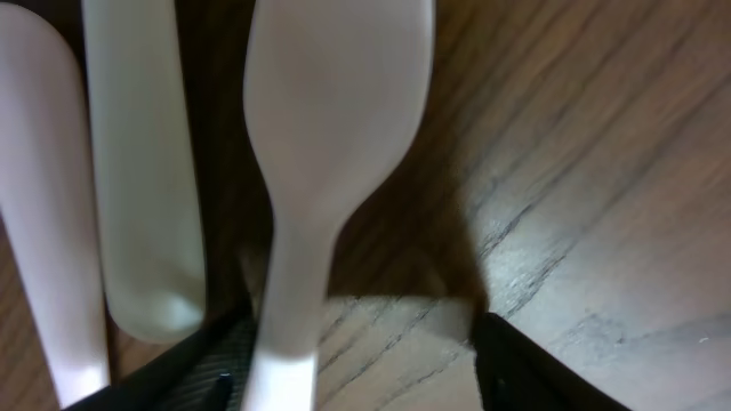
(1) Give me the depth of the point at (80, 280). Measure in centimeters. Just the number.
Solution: 8.5
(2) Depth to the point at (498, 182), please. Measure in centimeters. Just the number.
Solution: 8.2
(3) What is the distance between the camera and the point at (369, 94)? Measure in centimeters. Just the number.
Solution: 6.9
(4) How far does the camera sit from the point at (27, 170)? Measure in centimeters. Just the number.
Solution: 7.4
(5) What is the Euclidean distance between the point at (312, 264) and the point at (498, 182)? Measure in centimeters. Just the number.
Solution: 4.5
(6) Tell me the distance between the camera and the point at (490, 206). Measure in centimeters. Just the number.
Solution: 8.4
